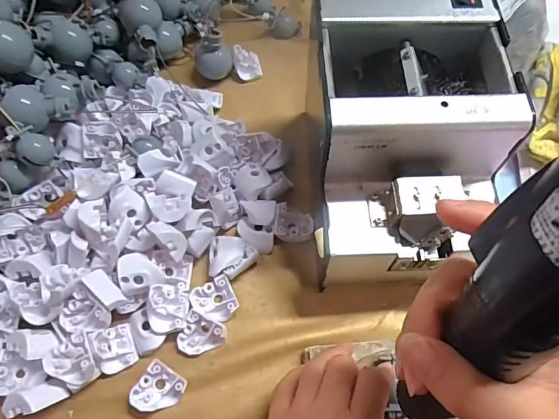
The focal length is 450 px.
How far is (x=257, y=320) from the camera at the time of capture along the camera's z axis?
352mm

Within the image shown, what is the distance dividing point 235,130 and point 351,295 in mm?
187

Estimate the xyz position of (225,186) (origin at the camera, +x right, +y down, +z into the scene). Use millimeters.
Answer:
(-47, -20, 393)

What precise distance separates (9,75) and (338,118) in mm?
272

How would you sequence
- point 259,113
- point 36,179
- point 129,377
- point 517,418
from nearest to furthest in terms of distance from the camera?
1. point 517,418
2. point 129,377
3. point 36,179
4. point 259,113

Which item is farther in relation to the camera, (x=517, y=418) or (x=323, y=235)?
(x=323, y=235)

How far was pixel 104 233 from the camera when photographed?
353mm

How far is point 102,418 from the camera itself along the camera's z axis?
322mm

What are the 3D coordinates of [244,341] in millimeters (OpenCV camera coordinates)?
(-26, 101, 343)

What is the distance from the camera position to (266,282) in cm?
36.7

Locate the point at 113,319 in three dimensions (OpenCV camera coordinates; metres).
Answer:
(-0.123, 0.082, 0.339)

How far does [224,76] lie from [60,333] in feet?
0.930

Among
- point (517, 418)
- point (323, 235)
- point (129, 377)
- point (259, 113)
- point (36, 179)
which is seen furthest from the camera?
point (259, 113)

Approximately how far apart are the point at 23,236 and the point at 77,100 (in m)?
0.119

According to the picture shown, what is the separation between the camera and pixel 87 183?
35.4 cm

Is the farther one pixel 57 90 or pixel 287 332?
pixel 57 90

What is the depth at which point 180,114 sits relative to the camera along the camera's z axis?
1.412 feet

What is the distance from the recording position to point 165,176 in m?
0.380

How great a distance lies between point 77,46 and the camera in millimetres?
419

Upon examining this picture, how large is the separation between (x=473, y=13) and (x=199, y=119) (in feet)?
0.800

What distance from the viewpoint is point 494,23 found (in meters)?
0.301

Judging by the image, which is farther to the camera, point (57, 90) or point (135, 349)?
point (57, 90)

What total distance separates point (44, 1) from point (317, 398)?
0.425 m
